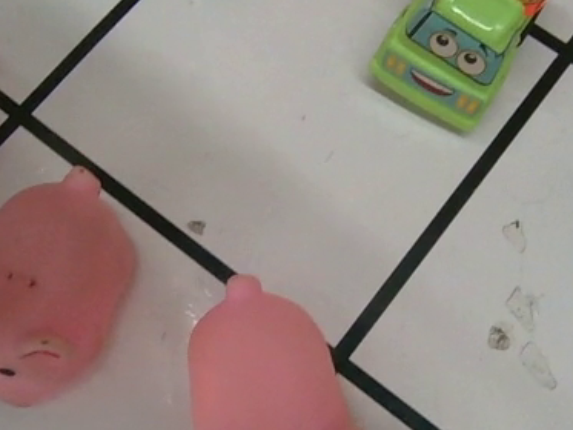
please estimate depth for point (x=17, y=384) -> 0.117 m.
please estimate depth for point (x=301, y=392) -> 0.110 m.
please estimate depth for point (x=72, y=393) -> 0.134 m.
